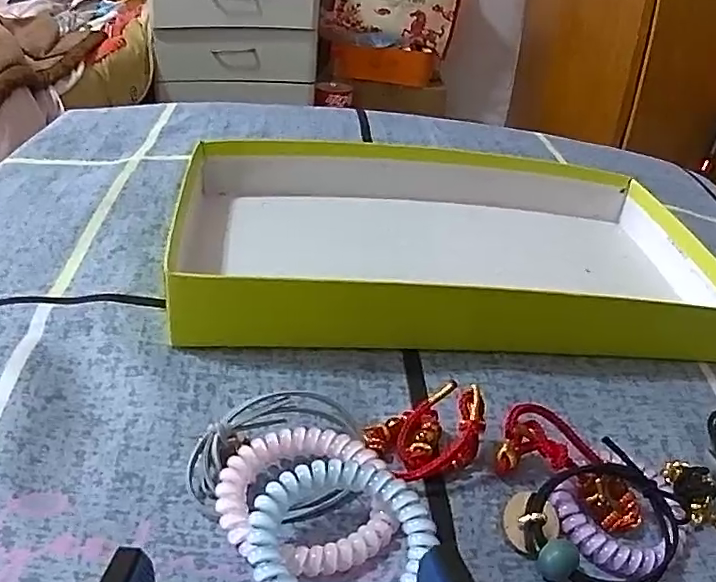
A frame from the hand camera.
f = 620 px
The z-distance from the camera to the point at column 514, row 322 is 24.3 cm.
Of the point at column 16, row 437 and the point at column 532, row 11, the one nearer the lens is the point at column 16, row 437.
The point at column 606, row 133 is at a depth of 118.3 cm.
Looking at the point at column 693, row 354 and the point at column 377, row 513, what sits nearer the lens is the point at column 377, row 513.
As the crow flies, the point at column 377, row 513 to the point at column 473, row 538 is 3.1 cm.
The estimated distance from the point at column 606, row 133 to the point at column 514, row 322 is 110.1 cm.
